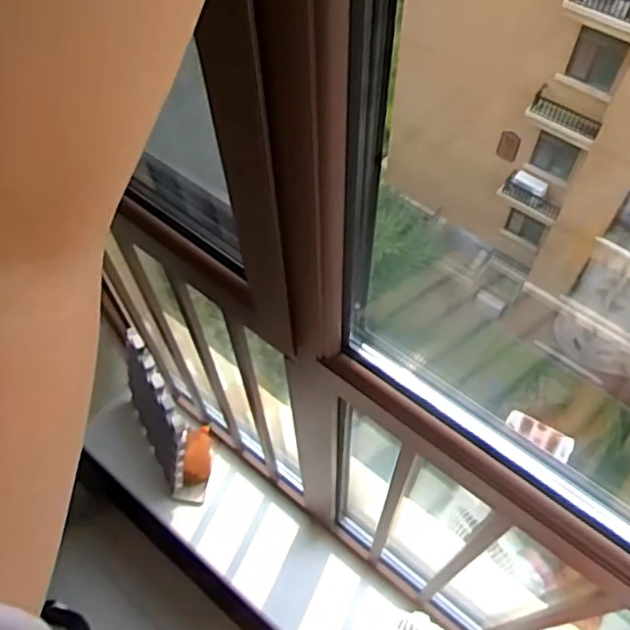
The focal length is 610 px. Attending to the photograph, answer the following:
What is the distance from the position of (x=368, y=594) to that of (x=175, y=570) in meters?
0.661

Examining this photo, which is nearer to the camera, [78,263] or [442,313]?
[78,263]

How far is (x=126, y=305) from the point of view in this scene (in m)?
1.239

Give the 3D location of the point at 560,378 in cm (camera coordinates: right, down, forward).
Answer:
(68.2, 17.6, 169.4)

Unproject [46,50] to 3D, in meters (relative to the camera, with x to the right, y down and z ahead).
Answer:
(-0.070, -0.069, 0.159)

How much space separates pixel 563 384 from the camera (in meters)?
1.700

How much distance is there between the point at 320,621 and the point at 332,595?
0.200 ft

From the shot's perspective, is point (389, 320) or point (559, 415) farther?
point (389, 320)

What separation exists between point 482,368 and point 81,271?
192.6 centimetres

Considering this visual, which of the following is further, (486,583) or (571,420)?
(571,420)

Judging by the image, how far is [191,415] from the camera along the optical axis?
5.028 ft

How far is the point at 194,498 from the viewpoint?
1494mm

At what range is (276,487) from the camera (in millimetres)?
1500

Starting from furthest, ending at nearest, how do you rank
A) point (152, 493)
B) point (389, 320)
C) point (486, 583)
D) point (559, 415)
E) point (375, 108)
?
1. point (389, 320)
2. point (559, 415)
3. point (152, 493)
4. point (486, 583)
5. point (375, 108)

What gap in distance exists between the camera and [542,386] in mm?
1725

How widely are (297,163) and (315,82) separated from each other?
72 millimetres

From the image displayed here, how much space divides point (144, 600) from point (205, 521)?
47.7cm

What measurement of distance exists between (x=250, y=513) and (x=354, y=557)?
26.9 centimetres

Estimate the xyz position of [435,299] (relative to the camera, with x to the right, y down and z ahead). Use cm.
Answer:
(47.4, -6.1, 238.9)

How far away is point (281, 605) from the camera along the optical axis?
4.557ft

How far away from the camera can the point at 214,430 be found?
1539 millimetres

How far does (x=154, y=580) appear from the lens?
1762 millimetres

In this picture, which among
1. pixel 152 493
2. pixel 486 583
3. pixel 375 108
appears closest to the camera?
pixel 375 108
